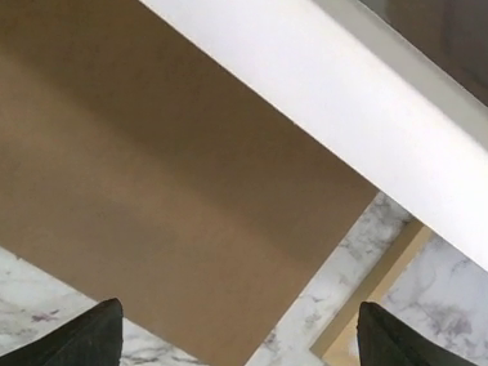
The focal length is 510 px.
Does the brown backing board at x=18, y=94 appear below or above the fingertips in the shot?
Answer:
above
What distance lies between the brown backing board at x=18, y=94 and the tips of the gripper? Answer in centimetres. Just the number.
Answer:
16.4
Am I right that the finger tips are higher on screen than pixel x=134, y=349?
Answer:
yes
